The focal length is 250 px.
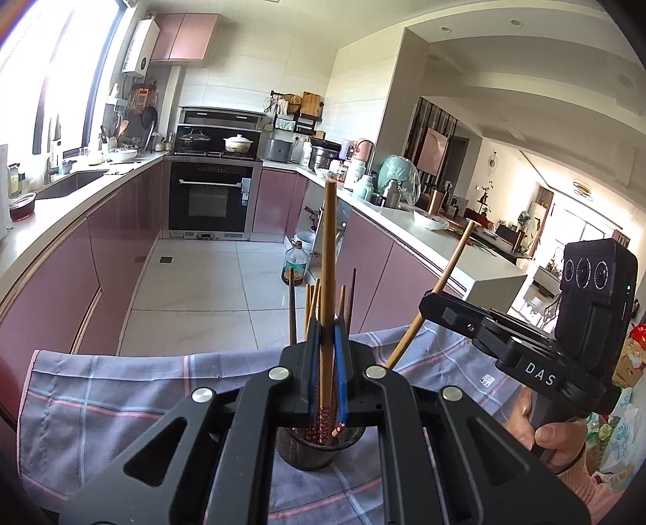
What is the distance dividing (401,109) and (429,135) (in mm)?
2127

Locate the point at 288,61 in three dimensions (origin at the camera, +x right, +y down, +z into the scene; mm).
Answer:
(-411, -2227, 2087)

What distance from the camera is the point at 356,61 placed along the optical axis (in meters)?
1.834

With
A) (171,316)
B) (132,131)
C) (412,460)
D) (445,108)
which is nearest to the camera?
(412,460)

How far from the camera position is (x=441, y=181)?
395.8cm

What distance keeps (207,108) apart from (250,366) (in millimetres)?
2679

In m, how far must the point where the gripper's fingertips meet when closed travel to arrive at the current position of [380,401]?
0.064

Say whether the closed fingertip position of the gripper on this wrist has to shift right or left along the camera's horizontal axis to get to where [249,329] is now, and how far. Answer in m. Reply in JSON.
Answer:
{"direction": "left", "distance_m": 0.445}

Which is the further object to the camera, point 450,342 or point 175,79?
point 175,79

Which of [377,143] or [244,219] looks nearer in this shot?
[377,143]

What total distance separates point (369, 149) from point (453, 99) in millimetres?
2486

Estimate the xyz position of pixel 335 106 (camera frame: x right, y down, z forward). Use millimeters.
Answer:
(108, -1606, 2236)

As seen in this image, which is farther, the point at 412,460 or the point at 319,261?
the point at 319,261

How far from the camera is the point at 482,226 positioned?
2.433 meters

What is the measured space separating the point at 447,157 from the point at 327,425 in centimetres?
461.5

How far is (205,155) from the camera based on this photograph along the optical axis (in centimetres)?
189.2

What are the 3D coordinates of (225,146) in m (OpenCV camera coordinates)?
(-0.952, -1.100, 2.074)

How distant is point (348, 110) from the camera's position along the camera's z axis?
2.008 meters

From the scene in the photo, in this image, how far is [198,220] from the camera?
212.4 centimetres

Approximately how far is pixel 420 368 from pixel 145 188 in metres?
1.869

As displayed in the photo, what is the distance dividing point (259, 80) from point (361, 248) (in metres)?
2.258

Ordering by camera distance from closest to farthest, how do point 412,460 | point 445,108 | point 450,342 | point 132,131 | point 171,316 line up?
1. point 412,460
2. point 450,342
3. point 171,316
4. point 132,131
5. point 445,108

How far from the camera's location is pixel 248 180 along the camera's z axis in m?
2.123

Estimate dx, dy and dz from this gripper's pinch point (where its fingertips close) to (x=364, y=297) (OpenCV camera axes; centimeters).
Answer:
(20.3, 15.3, 113.0)

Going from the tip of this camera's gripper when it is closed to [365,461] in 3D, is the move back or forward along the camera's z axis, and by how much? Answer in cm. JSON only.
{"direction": "forward", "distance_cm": 11.1}

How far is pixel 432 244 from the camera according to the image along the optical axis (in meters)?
0.896

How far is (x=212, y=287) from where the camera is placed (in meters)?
1.628
